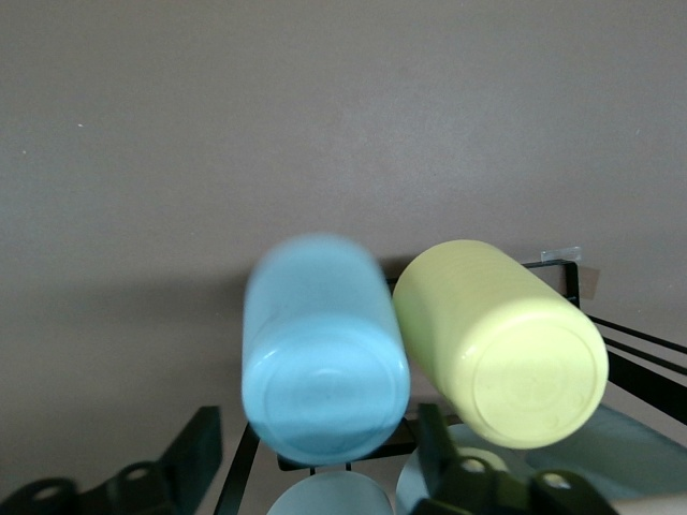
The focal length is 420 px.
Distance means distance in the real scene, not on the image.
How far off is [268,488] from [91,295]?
19.1 cm

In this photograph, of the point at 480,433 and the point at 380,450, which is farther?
the point at 380,450

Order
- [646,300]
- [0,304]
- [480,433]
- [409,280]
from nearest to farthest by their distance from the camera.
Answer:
1. [480,433]
2. [409,280]
3. [0,304]
4. [646,300]

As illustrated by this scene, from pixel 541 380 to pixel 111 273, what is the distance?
273 mm

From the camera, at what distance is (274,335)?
0.14 meters

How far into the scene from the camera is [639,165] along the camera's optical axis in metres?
0.31

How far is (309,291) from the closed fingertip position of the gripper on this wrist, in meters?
0.05

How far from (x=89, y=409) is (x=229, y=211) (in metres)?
0.17

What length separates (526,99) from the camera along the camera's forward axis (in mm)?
295

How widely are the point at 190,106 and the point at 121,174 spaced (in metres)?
0.07

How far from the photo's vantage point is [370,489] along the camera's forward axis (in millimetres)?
199

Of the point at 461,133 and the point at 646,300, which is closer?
the point at 461,133

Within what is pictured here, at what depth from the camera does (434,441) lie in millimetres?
125

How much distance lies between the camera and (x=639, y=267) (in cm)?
31.5

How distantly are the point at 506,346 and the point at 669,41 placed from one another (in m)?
0.30

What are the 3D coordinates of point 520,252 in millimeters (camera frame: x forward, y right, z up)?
(307, 128, 7)

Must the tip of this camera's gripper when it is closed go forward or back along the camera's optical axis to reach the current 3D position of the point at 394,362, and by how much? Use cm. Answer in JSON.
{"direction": "back", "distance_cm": 1.9}

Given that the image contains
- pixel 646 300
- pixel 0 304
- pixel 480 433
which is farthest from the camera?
pixel 646 300

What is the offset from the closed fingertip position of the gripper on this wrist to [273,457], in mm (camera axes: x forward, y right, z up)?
(146, -45, -84)

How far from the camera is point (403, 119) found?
0.29m

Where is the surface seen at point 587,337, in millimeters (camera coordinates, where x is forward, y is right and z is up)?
(146, 85, -27)

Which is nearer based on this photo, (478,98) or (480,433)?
(480,433)

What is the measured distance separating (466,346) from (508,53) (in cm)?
23.9

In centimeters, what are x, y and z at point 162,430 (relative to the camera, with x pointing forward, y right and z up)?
(30.1, -13.4, -12.3)

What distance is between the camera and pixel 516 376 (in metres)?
0.15

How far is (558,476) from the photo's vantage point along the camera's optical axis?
0.10 meters

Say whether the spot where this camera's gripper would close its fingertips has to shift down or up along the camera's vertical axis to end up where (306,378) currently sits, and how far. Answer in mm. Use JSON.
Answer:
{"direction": "up", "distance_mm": 23}
